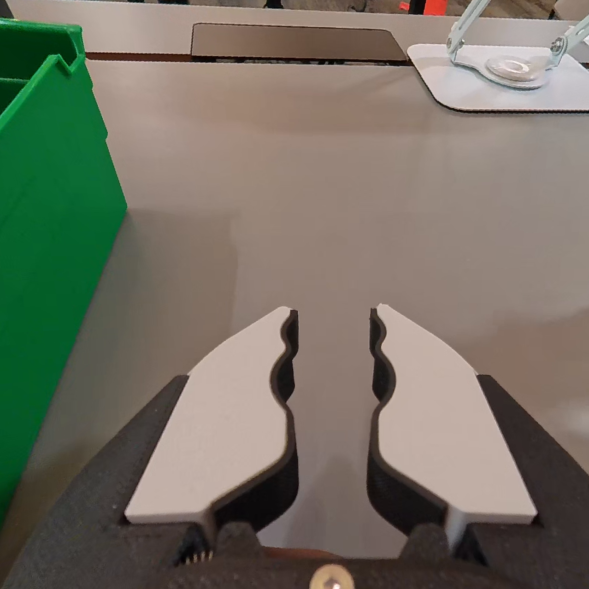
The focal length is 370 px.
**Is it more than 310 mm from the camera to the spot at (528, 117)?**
Yep

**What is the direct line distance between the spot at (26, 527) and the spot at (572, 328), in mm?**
Looks like 304 mm.

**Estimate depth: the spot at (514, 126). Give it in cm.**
Maybe 37.9 cm.

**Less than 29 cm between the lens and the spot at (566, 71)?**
Nope

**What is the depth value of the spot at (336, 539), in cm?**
About 14.8 cm.

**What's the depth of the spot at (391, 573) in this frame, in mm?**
It's 46 mm away.

